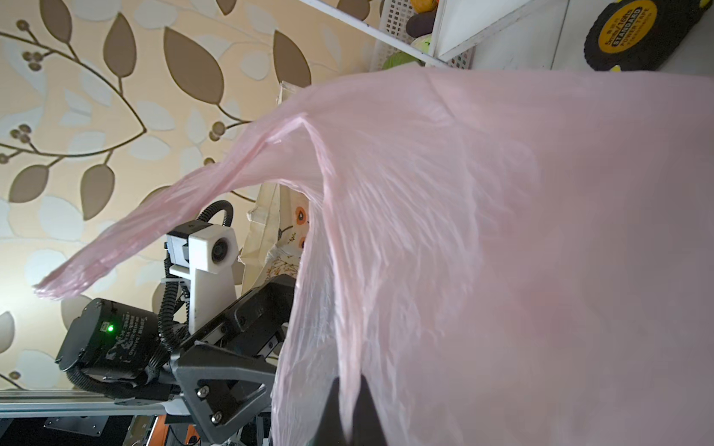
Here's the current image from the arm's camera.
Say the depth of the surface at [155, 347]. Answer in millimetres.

256

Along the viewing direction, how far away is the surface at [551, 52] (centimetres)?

37.3

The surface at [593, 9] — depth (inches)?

13.3

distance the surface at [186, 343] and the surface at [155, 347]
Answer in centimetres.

8.7

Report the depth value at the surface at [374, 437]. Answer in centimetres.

6.6

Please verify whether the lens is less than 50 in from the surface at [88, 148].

yep

